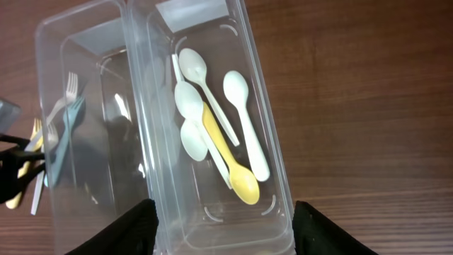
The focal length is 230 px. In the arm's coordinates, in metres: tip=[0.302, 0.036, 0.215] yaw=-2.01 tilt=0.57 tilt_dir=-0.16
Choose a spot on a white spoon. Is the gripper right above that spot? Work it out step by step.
White spoon: at (235, 86)
Where the gripper would land: (252, 171)
Offset right in the picture ≈ -0.023 m
Offset up in the picture ≈ 0.114 m
Picture right, in the arm's axes = (cos(yaw), sin(yaw)) = (cos(-2.01), sin(-2.01)) = (-0.425, -0.905)
Picture up, in the arm's axes = (-sin(yaw), cos(yaw)) = (0.905, -0.425)
Move = offset right × picture right + offset up × picture up = -0.023 × (-0.425, -0.905) + 0.114 × (0.905, -0.425) = (0.113, -0.028) m
Target = tip + move = (0.302, 0.036) + (0.113, -0.028) = (0.415, 0.008) m
Length of the move = √(0.113² + (-0.028)²) = 0.116 m
Lined up (within 0.02 m)? 0.116 ≥ 0.02, so no
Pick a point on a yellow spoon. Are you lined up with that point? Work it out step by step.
Yellow spoon: at (243, 180)
Where the gripper would land: (252, 171)
Offset right in the picture ≈ -0.011 m
Offset up in the picture ≈ -0.011 m
Picture right, in the arm's axes = (cos(yaw), sin(yaw)) = (cos(-2.01), sin(-2.01)) = (-0.425, -0.905)
Picture up, in the arm's axes = (-sin(yaw), cos(yaw)) = (0.905, -0.425)
Move = offset right × picture right + offset up × picture up = -0.011 × (-0.425, -0.905) + (-0.011) × (0.905, -0.425) = (-0.005, 0.015) m
Target = tip + move = (0.302, 0.036) + (-0.005, 0.015) = (0.297, 0.051) m
Length of the move = √((-0.005)² + 0.015²) = 0.016 m
Lined up (within 0.02 m)? 0.016 < 0.02, so yes
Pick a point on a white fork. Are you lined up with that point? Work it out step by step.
White fork: at (73, 78)
Where the gripper would land: (252, 171)
Offset right in the picture ≈ -0.307 m
Offset up in the picture ≈ 0.148 m
Picture right, in the arm's axes = (cos(yaw), sin(yaw)) = (cos(-2.01), sin(-2.01)) = (-0.425, -0.905)
Picture up, in the arm's axes = (-sin(yaw), cos(yaw)) = (0.905, -0.425)
Move = offset right × picture right + offset up × picture up = -0.307 × (-0.425, -0.905) + 0.148 × (0.905, -0.425) = (0.264, 0.215) m
Target = tip + move = (0.302, 0.036) + (0.264, 0.215) = (0.566, 0.251) m
Length of the move = √(0.264² + 0.215²) = 0.340 m
Lined up (within 0.02 m)? 0.340 ≥ 0.02, so no
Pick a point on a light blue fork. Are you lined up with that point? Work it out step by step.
Light blue fork: at (73, 110)
Where the gripper would land: (252, 171)
Offset right in the picture ≈ -0.301 m
Offset up in the picture ≈ 0.093 m
Picture right, in the arm's axes = (cos(yaw), sin(yaw)) = (cos(-2.01), sin(-2.01)) = (-0.425, -0.905)
Picture up, in the arm's axes = (-sin(yaw), cos(yaw)) = (0.905, -0.425)
Move = offset right × picture right + offset up × picture up = -0.301 × (-0.425, -0.905) + 0.093 × (0.905, -0.425) = (0.212, 0.233) m
Target = tip + move = (0.302, 0.036) + (0.212, 0.233) = (0.514, 0.269) m
Length of the move = √(0.212² + 0.233²) = 0.315 m
Lined up (within 0.02 m)? 0.315 ≥ 0.02, so no
